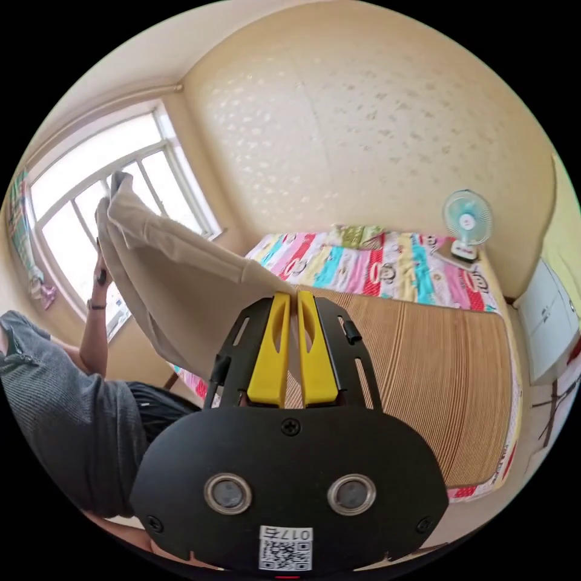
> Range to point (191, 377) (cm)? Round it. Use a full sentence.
From where the picture was taken, point (191, 377) is about 87 cm away.
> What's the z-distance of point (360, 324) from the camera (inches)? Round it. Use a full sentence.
The camera sees point (360, 324) at a depth of 35 in.
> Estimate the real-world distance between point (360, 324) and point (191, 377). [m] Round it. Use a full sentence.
Measured point to point, point (360, 324) and point (191, 377) are 1.04 m apart.
